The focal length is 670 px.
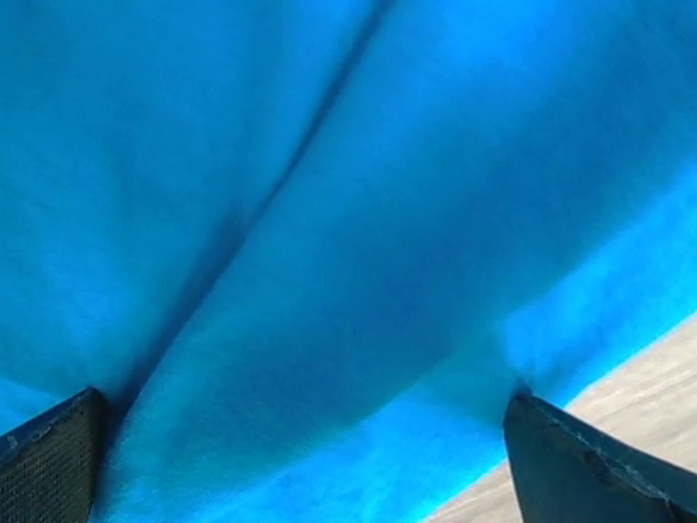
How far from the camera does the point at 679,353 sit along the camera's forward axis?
0.483 feet

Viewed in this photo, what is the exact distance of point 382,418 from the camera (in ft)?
0.46

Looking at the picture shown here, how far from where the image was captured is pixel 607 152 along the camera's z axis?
0.11m

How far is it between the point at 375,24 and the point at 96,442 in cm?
9.9

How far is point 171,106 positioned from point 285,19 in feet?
0.07

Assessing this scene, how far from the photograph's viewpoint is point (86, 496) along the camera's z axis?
130mm

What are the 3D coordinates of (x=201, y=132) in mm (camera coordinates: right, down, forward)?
(-22, -20, 104)

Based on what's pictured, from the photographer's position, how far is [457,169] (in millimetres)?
109

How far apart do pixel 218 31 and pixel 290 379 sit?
2.52 inches

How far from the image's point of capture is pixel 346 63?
0.10 metres

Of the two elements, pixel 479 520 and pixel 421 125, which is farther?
pixel 479 520

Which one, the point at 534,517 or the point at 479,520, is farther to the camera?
the point at 479,520

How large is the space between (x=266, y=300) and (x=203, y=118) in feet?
0.11

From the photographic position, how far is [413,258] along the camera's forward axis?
0.386 feet

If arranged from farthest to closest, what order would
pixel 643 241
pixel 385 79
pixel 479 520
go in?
pixel 479 520, pixel 643 241, pixel 385 79

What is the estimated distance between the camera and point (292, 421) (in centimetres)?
13.2

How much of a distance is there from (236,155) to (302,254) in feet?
0.07

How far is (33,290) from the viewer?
0.12 meters

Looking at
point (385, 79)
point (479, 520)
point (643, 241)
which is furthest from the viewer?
point (479, 520)

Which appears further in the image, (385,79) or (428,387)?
(428,387)

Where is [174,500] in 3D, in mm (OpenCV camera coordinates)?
(-37, 51, 139)

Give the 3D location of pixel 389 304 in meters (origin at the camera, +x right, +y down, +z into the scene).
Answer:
(0.007, 0.008, 0.122)
